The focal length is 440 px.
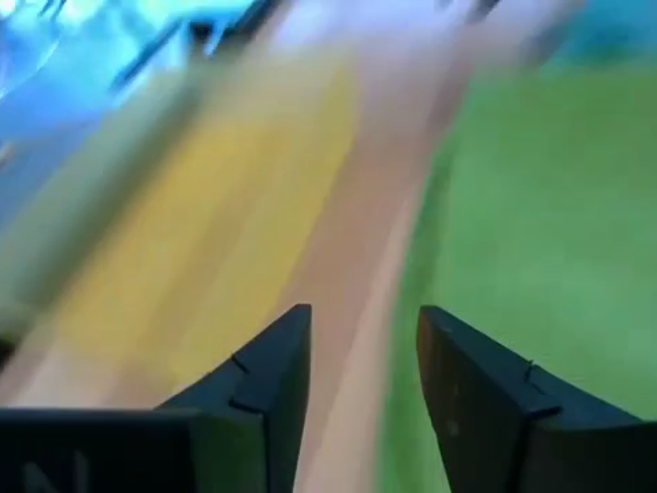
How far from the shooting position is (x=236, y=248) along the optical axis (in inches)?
12.55

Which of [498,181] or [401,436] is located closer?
[401,436]

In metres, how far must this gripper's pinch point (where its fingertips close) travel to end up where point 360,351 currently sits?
0.14

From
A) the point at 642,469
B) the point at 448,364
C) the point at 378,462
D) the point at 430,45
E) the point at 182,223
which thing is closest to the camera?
the point at 642,469

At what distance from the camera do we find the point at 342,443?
21.8 centimetres

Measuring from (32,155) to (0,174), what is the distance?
18.7 cm

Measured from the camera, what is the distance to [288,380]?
69mm

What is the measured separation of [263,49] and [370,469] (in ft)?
1.50

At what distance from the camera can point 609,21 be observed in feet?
1.05

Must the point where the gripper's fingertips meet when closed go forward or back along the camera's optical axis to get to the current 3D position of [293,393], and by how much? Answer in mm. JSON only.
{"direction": "back", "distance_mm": 35}

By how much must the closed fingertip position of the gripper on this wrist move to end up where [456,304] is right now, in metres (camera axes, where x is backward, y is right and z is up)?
(-0.139, 0.062, -0.012)

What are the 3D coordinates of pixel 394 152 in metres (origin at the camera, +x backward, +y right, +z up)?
(-0.342, 0.051, 0.072)

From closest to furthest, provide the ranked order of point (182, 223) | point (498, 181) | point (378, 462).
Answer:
1. point (378, 462)
2. point (498, 181)
3. point (182, 223)

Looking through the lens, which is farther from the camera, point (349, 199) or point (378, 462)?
point (349, 199)

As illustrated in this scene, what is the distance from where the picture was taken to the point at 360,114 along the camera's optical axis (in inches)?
15.21

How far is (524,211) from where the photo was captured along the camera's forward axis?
0.28m

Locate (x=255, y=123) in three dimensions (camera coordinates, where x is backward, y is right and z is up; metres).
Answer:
(-0.402, -0.067, 0.111)

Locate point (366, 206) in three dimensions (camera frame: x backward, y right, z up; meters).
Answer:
(-0.315, 0.027, 0.029)

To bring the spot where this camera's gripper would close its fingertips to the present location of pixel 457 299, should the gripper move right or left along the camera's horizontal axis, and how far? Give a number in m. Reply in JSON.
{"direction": "right", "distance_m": 0.064}

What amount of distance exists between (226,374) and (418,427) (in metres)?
0.17

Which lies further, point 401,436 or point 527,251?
point 527,251

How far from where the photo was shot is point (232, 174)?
373mm

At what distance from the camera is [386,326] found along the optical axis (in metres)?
0.25

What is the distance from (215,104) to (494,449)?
1.299 feet

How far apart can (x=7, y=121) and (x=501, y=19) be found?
3125mm

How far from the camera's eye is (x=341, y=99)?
0.37 m

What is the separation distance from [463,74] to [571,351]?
0.849 ft
